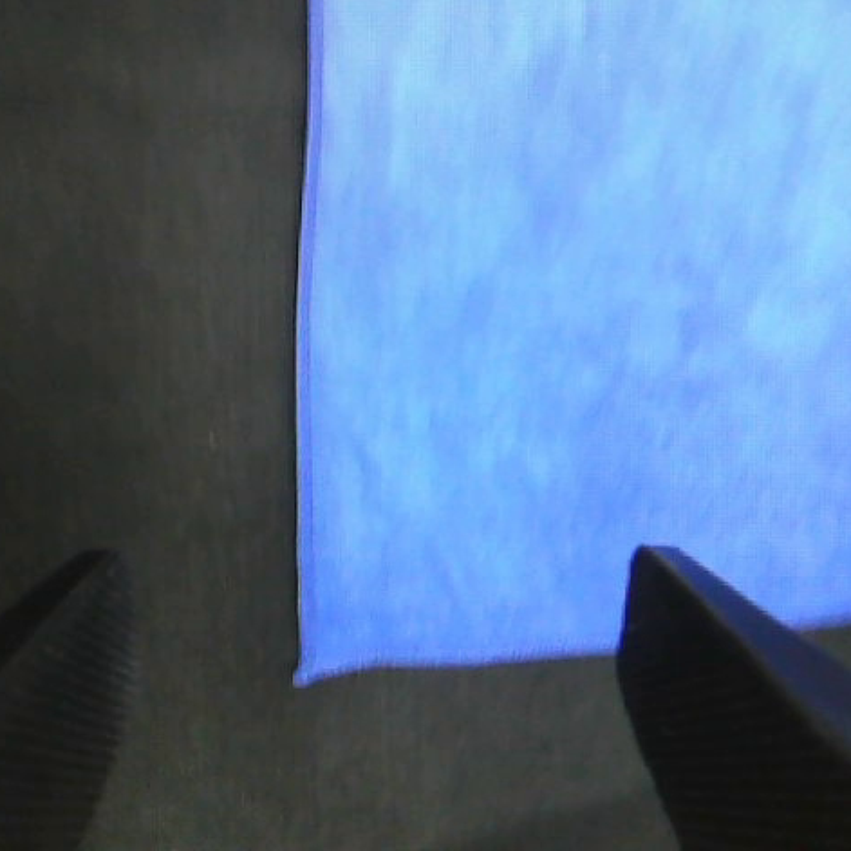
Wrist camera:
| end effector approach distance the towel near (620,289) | 24.4 centimeters |
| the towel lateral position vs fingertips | Right 10.1 centimeters |
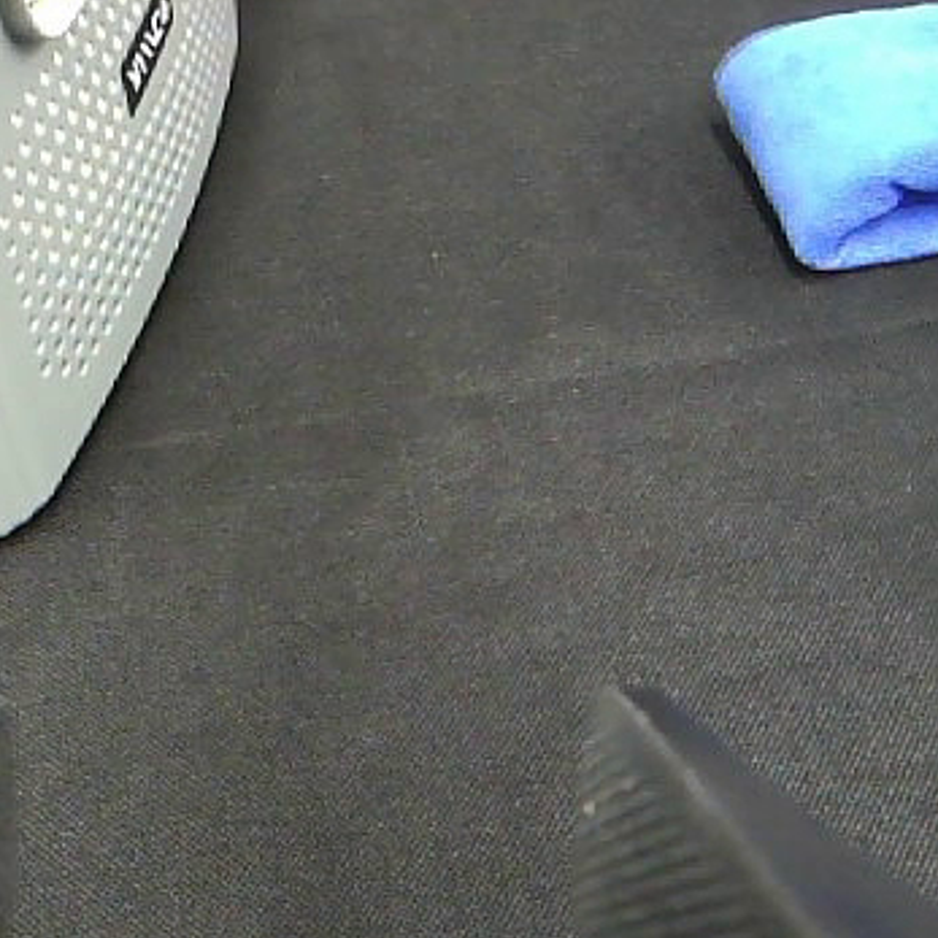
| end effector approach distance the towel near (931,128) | 38.4 centimeters |
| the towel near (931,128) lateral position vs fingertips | Right 23.4 centimeters |
